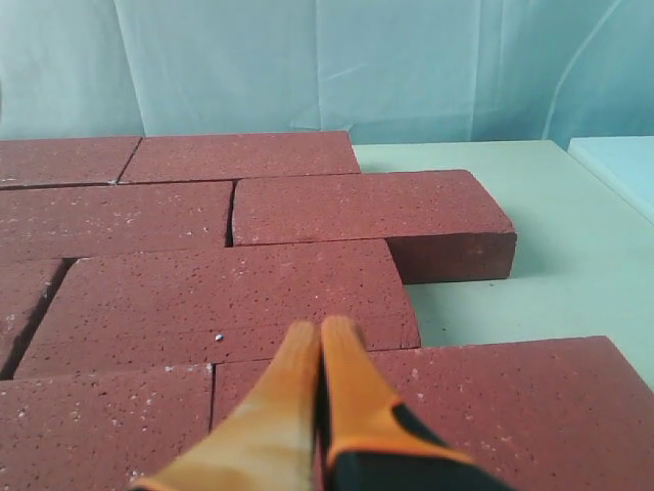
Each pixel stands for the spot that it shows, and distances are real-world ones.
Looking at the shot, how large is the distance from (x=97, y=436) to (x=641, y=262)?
45.7 centimetres

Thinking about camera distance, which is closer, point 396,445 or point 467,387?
point 396,445

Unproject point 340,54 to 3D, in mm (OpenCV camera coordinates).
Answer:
(19, -220, 658)

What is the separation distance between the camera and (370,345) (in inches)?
12.20

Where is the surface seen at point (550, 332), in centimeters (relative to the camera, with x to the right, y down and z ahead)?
(17.1, 8.3, 38.8)

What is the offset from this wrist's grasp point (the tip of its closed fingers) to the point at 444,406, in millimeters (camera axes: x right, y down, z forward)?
(64, 66, 152)

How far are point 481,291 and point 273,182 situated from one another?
21.5cm

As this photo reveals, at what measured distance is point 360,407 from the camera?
80 mm

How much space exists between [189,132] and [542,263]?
48.5cm

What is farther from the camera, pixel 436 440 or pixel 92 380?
pixel 92 380

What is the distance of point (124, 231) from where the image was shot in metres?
0.41

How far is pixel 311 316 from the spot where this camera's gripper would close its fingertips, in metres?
0.21

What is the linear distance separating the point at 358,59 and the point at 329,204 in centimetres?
29.1

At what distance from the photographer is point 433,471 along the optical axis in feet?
0.21

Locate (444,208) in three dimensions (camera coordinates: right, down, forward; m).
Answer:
(0.105, -0.014, 0.447)

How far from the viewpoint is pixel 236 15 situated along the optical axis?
630 mm

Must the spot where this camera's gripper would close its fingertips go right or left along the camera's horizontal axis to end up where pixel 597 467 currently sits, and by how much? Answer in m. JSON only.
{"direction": "right", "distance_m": 0.131}

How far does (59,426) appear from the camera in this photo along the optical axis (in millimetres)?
257

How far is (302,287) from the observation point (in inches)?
13.93

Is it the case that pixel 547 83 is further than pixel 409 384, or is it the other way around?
pixel 547 83

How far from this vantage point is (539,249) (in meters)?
0.48

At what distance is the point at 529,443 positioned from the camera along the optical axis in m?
0.26

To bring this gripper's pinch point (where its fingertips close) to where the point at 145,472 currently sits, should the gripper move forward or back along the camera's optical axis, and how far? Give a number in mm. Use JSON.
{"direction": "forward", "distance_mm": 117}

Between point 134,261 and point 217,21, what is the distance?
37.9cm

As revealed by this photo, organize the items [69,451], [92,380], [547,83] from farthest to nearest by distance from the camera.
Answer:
[547,83] → [92,380] → [69,451]

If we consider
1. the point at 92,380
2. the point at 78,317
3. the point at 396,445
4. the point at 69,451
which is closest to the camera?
the point at 396,445

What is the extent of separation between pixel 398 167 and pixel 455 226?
22.7cm
